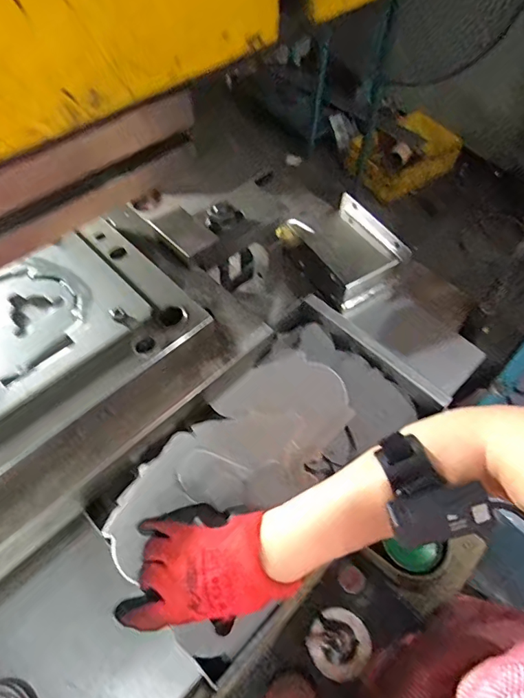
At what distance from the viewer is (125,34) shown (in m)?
0.14

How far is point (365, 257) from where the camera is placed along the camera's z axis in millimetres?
798

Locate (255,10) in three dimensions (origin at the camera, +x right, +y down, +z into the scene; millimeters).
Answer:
(-2, -126, 166)

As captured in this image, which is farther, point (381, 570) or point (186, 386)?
point (381, 570)

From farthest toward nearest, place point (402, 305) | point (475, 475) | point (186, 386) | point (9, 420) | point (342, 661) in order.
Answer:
1. point (402, 305)
2. point (342, 661)
3. point (186, 386)
4. point (9, 420)
5. point (475, 475)

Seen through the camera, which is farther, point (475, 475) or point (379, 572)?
point (379, 572)

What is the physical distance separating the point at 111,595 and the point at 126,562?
4.04 inches

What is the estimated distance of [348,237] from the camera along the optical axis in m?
0.81

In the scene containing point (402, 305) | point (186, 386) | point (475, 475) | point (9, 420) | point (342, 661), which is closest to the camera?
point (475, 475)

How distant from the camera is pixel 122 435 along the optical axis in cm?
47.4

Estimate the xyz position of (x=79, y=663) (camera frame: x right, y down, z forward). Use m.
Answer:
(-0.185, 0.318, 0.505)

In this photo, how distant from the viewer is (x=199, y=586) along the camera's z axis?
380 mm

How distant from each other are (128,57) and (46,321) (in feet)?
1.23

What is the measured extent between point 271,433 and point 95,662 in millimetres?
289

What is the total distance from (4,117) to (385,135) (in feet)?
8.54

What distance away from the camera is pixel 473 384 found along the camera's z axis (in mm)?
1357

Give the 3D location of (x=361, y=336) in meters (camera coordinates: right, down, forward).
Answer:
(0.136, -0.017, 0.637)

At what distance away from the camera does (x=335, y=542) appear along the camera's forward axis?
1.229ft

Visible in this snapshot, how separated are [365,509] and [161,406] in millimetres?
228

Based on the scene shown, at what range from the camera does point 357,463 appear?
40.0 centimetres

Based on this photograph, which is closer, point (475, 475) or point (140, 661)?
point (475, 475)

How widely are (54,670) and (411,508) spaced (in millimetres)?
410

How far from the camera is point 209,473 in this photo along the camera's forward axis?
49.9 centimetres
